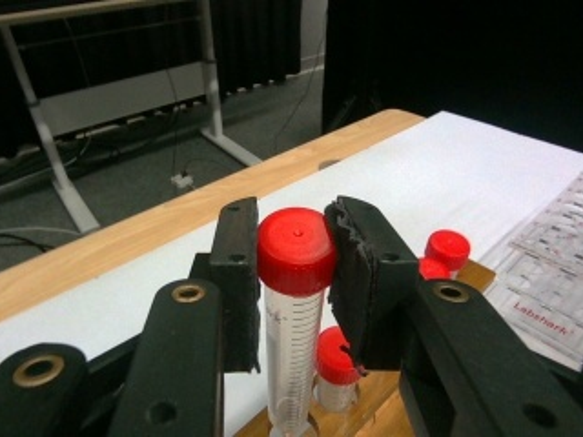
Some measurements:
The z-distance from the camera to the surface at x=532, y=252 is 0.301 metres.
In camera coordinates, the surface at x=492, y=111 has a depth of 1.115 metres.
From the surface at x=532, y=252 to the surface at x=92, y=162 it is 1.882 metres.
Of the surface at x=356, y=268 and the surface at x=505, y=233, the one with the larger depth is the surface at x=505, y=233.
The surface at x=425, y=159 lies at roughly 0.555 metres from the camera.
